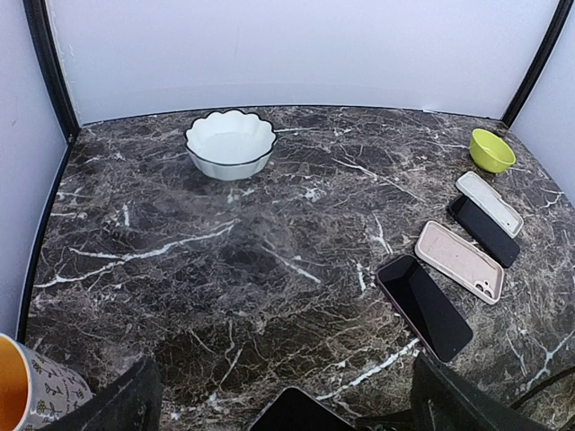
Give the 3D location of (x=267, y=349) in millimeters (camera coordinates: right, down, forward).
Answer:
(-13, 138, 301)

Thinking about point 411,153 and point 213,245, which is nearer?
point 213,245

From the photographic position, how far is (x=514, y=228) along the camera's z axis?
1.475 ft

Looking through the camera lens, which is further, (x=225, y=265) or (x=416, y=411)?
(x=225, y=265)

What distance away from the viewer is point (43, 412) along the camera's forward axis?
148 millimetres

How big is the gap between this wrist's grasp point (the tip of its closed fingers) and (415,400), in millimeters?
45

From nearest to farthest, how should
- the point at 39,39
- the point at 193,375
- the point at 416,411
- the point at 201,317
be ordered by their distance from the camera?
the point at 416,411 < the point at 193,375 < the point at 201,317 < the point at 39,39

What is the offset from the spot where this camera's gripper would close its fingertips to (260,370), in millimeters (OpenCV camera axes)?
(-23, 102, 194)

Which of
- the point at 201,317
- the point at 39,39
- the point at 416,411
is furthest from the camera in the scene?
the point at 39,39

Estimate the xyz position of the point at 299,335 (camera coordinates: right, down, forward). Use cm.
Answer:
(2.1, 12.7, 31.4)

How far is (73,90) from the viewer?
478 mm

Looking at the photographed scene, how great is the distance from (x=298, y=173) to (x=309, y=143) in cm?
8.5

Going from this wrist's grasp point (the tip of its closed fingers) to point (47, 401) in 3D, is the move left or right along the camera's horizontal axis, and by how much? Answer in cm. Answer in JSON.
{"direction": "left", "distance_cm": 17.7}

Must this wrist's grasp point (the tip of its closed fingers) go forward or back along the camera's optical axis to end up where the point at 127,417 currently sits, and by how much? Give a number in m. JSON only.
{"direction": "back", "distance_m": 0.025}

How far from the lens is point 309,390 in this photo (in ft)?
0.91

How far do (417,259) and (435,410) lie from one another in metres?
0.35

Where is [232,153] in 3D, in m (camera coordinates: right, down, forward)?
(-0.075, -0.100, 0.475)

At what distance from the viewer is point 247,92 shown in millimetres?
591

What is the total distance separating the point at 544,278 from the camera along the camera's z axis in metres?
0.39

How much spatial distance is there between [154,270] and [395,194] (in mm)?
370

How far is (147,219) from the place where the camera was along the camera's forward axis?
388 mm

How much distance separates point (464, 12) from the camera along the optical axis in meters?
0.50

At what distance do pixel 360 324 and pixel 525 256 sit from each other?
0.35 meters

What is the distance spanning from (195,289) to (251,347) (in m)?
0.09

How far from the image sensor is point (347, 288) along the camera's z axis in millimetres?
356

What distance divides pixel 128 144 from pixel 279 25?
0.34 m
